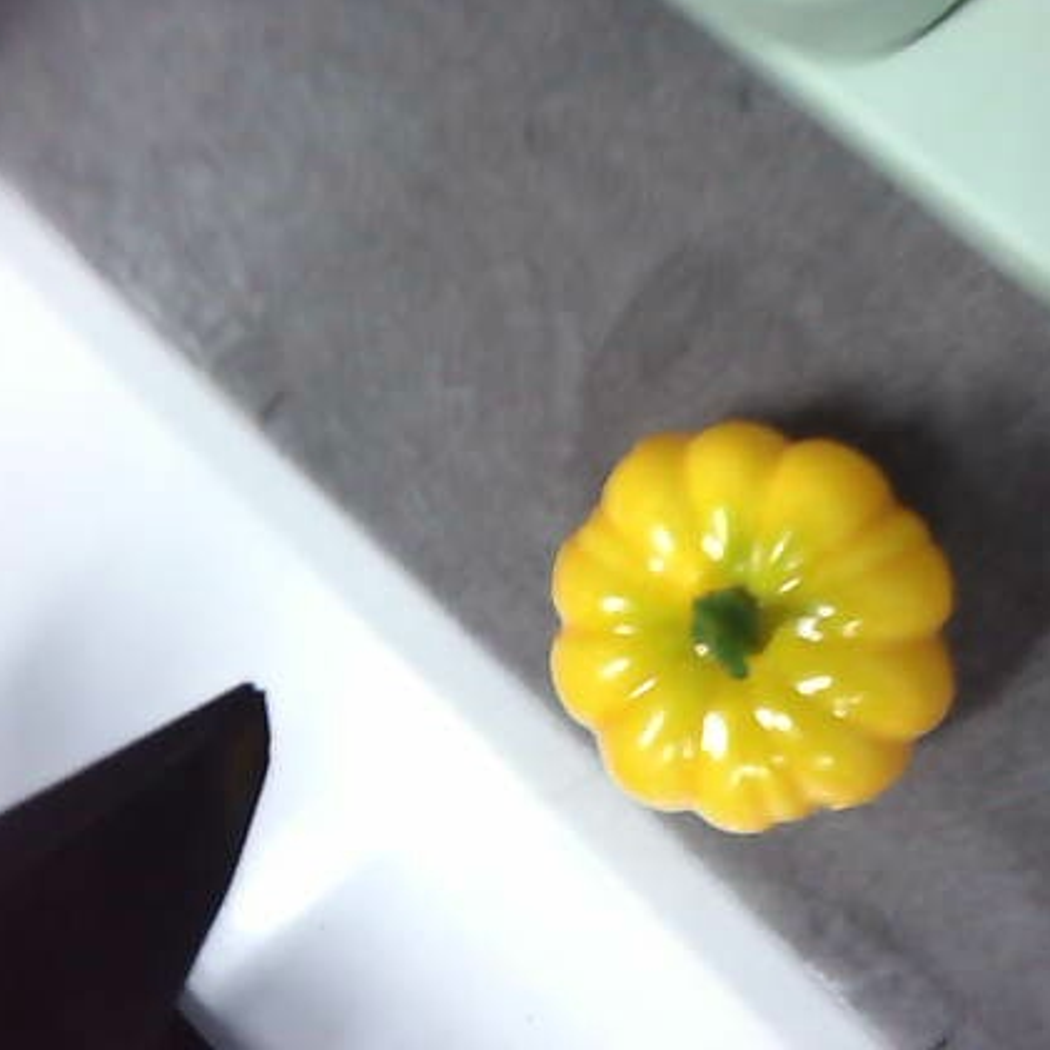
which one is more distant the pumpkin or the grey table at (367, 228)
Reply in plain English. It's the grey table.
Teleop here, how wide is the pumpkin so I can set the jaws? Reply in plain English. Close to 2.8 inches.
